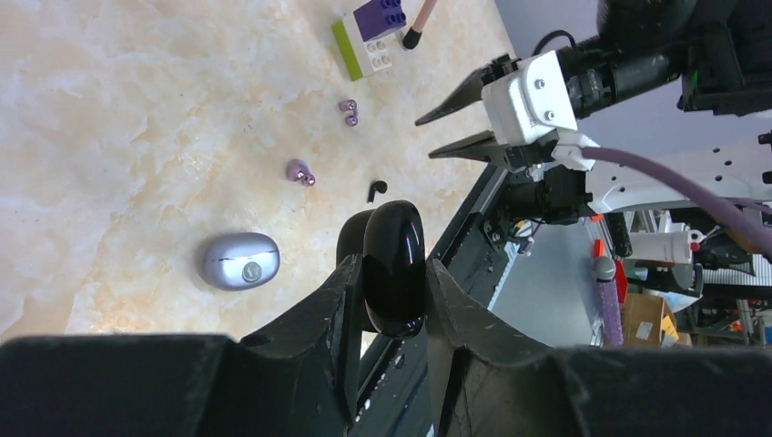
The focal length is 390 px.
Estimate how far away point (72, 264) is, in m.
0.27
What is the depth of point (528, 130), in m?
0.24
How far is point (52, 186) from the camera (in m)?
0.26
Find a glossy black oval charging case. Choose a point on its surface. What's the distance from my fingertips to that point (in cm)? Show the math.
Where the fingertips would meet: pixel (392, 269), depth ≈ 14.9 cm
Glossy black oval charging case: pixel (393, 232), depth ≈ 14.2 cm
Forward = object depth - fingertip depth = 14.2 - 14.9 = -0.7 cm
Right of the fingertips ≈ 0.0 cm
Down from the fingertips ≈ -1.4 cm
Total distance = sqrt(forward^2 + right^2 + down^2) = sqrt((-0.7)^2 + 0.0^2 + (-1.4)^2) = 1.6 cm
